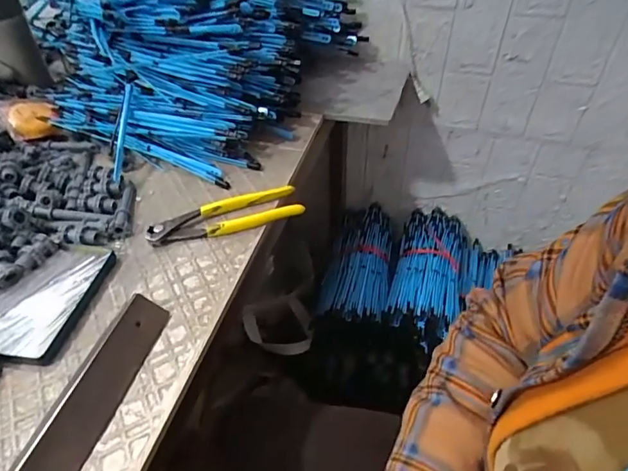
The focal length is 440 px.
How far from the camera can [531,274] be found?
0.334m

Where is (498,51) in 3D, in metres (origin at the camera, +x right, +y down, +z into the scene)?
(0.280, -0.279, 0.668)

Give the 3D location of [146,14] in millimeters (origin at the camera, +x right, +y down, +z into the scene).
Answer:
(-201, -266, 529)

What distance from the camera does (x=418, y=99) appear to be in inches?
29.52

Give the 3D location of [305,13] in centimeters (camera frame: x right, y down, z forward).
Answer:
(-1.1, -31.5, 62.2)

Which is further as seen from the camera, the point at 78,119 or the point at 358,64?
the point at 358,64

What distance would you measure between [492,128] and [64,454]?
736 mm

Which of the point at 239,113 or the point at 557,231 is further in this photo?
the point at 557,231

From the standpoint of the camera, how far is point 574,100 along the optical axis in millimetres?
687

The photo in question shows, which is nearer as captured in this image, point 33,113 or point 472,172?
point 33,113

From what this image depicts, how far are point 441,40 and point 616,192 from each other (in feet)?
1.327

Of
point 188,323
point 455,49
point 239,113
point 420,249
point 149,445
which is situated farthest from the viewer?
point 420,249

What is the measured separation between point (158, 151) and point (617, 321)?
512 millimetres

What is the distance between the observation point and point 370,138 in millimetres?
806

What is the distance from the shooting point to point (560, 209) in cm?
82.2

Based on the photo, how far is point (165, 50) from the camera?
0.545 meters

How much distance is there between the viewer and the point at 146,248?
46.2 cm

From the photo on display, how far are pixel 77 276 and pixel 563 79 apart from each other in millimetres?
713

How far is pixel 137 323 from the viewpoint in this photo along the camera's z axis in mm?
378

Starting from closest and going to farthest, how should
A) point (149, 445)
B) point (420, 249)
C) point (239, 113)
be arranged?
point (149, 445) → point (239, 113) → point (420, 249)

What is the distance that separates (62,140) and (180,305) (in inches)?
13.49

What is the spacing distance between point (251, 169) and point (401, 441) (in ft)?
1.140

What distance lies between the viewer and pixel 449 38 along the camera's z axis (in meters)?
0.682
